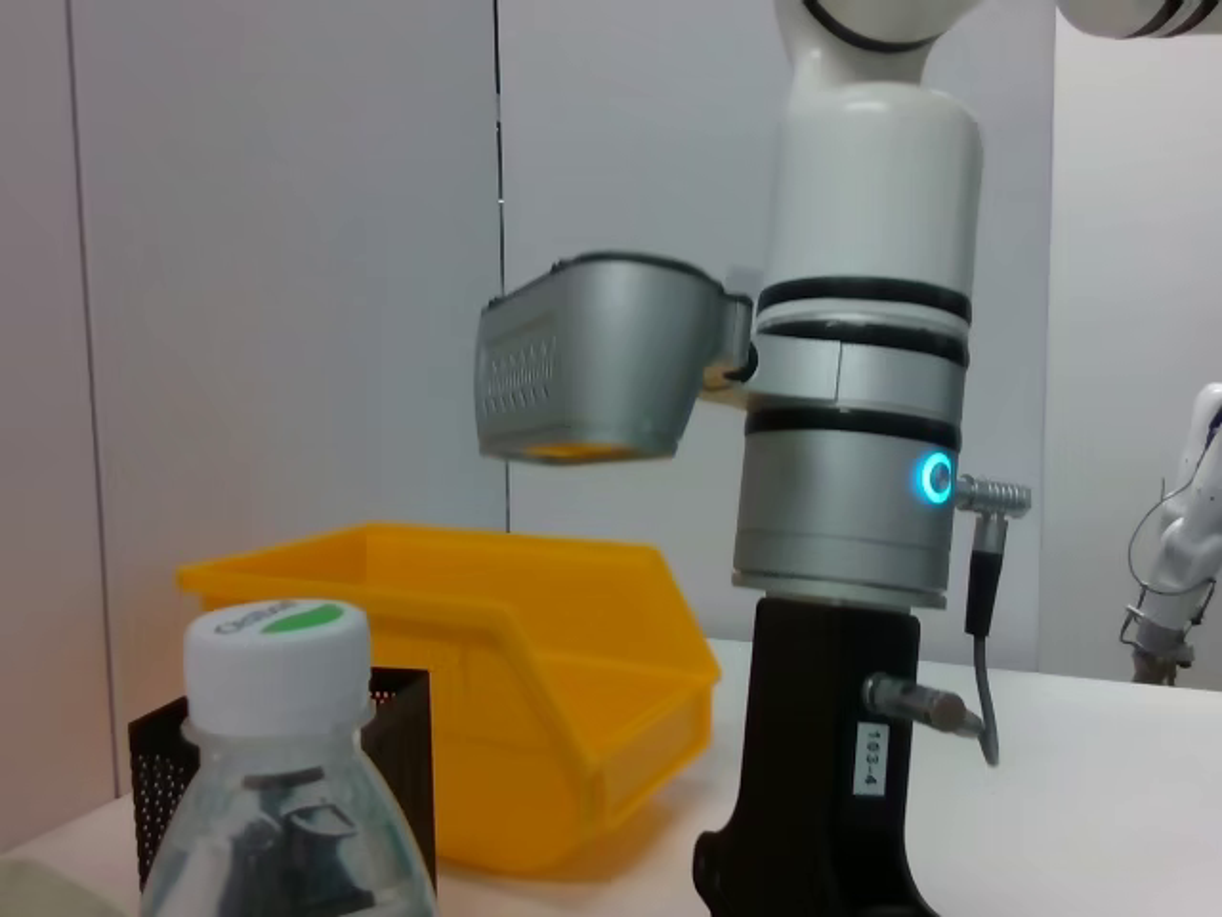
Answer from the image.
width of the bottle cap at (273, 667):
3cm.
